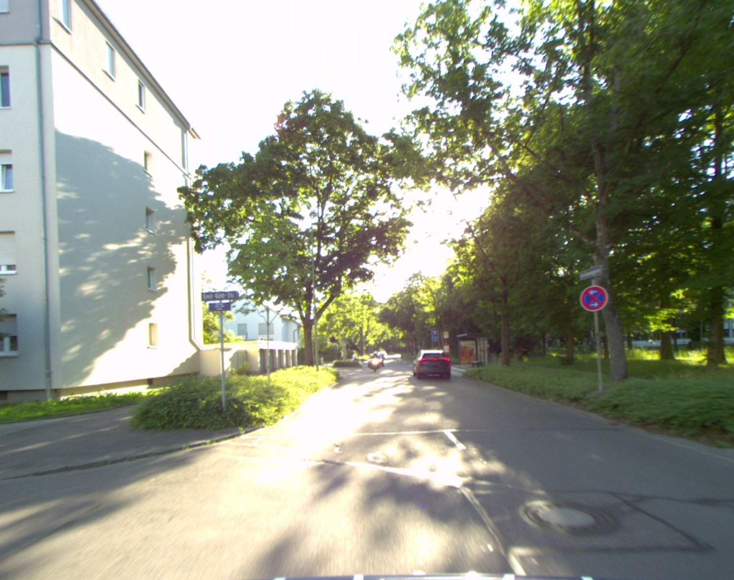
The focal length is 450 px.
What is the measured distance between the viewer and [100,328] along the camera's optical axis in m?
16.8

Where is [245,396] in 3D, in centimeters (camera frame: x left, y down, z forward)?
(296, 260, 1052)

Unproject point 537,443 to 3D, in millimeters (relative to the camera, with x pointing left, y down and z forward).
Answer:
(-3030, 2743, 7697)

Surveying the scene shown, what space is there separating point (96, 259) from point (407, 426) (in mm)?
13960

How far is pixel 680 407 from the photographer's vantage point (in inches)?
295

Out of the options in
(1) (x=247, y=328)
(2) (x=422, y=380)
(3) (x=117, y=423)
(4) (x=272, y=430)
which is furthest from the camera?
(1) (x=247, y=328)

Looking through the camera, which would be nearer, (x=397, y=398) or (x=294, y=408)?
(x=294, y=408)

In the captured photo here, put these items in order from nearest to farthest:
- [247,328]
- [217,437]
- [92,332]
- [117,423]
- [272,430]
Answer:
[217,437] < [272,430] < [117,423] < [92,332] < [247,328]

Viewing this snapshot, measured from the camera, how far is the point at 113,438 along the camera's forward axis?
8891mm

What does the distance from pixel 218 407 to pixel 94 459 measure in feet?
8.72

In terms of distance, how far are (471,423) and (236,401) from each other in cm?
547

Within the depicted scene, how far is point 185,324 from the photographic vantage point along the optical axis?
24595 mm

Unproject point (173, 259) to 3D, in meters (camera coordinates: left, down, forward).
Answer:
(10.22, -1.52, 23.77)

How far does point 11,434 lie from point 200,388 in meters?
4.28

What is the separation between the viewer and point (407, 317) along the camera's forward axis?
2496 inches

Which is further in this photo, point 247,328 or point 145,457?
point 247,328

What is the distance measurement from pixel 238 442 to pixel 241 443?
88mm

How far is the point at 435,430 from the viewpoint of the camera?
9037 mm

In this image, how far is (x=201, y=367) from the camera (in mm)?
26300

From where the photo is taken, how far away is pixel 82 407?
13123 mm

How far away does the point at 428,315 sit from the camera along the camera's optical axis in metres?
44.9

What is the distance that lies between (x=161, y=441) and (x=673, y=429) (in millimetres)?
9336

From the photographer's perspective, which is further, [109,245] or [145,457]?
[109,245]
